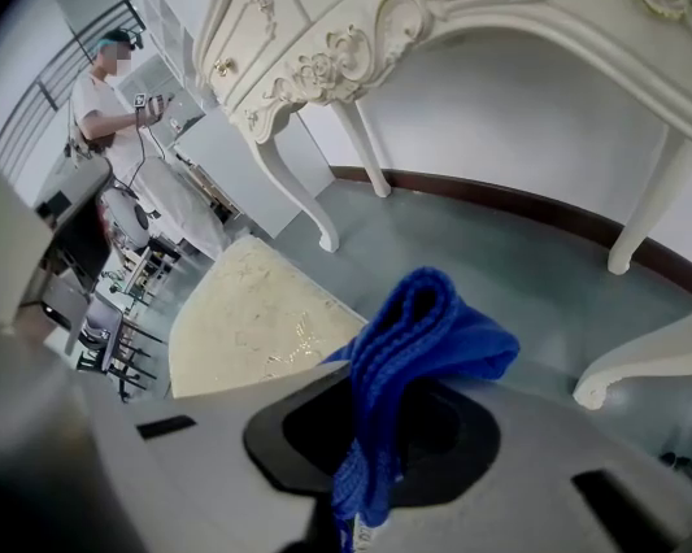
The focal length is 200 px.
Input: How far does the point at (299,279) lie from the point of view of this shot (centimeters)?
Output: It's 19.6 centimeters away.
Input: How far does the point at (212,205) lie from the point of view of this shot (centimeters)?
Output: It's 199.6 centimeters away.
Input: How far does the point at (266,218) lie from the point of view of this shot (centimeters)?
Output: It's 112.9 centimeters away.
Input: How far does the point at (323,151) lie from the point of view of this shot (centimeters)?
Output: It's 109.0 centimeters away.
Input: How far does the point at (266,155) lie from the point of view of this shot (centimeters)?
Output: It's 50.1 centimeters away.
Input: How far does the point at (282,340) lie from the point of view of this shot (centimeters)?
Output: It's 15.5 centimeters away.
